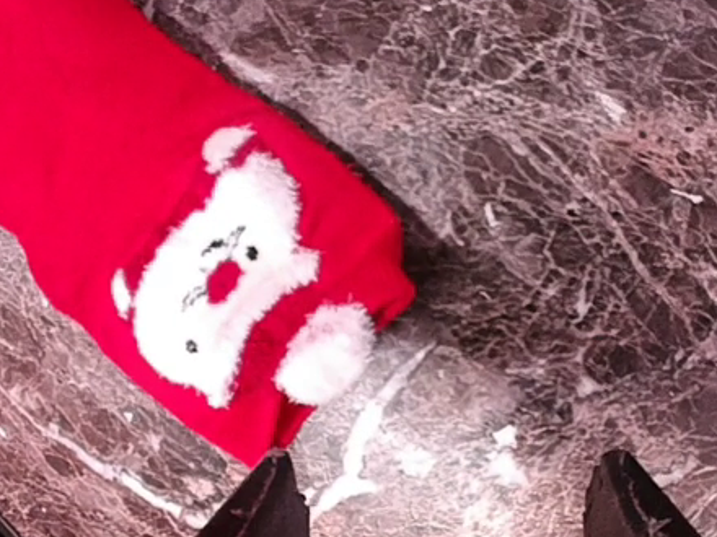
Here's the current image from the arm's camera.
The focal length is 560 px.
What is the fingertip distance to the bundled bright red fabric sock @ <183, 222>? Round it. Approximately 9 cm.
